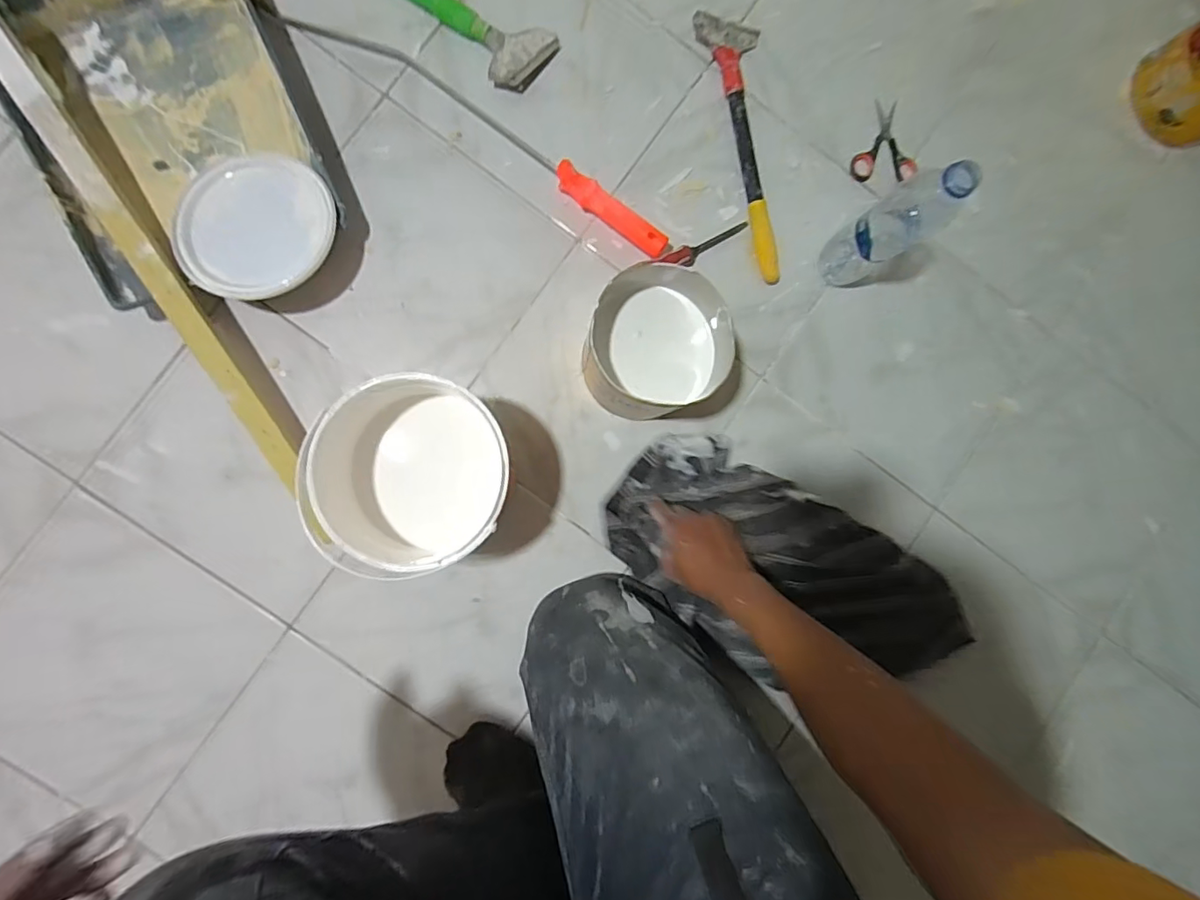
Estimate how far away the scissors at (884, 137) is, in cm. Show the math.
Opposite edges: (894, 104), (895, 177)
Physical size across the line of sight ~ 9.9 cm
Size in the image = sqrt((895 - 894)**2 + (177 - 104)**2) = 73 px
Focal length ~ 550 px
Distance = focal length * physical size / size in the image = 550 * 9.9 / 73 = 74.6 cm
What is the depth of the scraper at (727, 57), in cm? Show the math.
Opposite edges: (702, 10), (777, 283)
Physical size across the line of sight ~ 36.7 cm
Size in the image = sqrt((777 - 702)**2 + (283 - 10)**2) = 283 px
Distance = focal length * physical size / size in the image = 550 * 36.7 / 283 = 71.3 cm
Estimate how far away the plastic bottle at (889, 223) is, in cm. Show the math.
Opposite edges: (821, 278), (978, 164)
Physical size across the line of sight ~ 21.9 cm
Size in the image = sqrt((978 - 821)**2 + (278 - 164)**2) = 194 px
Distance = focal length * physical size / size in the image = 550 * 21.9 / 194 = 62.1 cm
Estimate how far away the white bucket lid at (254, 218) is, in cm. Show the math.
Opposite edges: (172, 226), (338, 226)
Physical size across the line of sight ~ 18.9 cm
Size in the image = 338 - 172 = 166 px
Distance = focal length * physical size / size in the image = 550 * 18.9 / 166 = 62.6 cm
